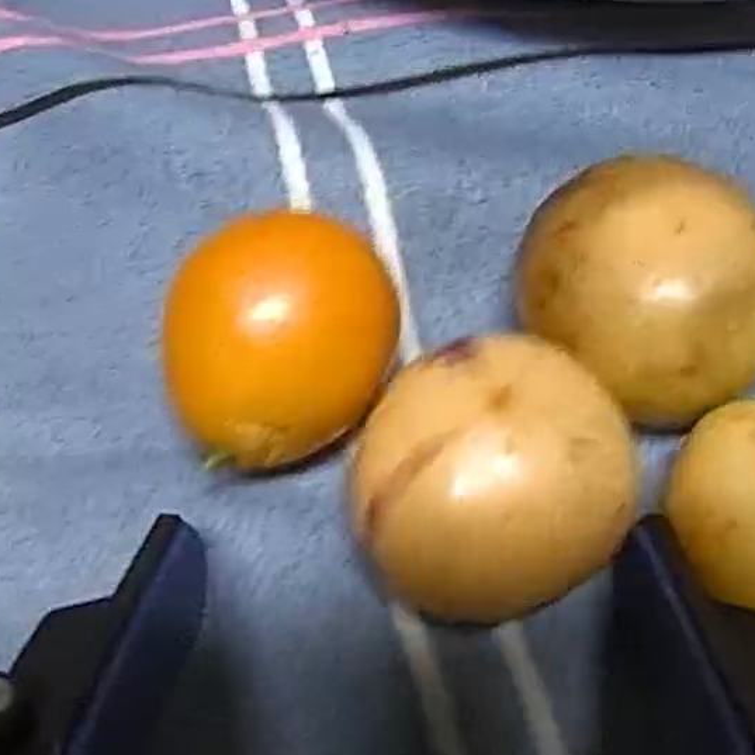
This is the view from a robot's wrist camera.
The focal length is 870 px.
What's the actual width across the tan fruit @ (492,481)?
1) 3.9 cm
2) 15.5 cm
3) 7.8 cm
1
Where along the depth axis is the tan fruit @ (492,481), counting from the camera?
1) 10.4 cm
2) 5.6 cm
1
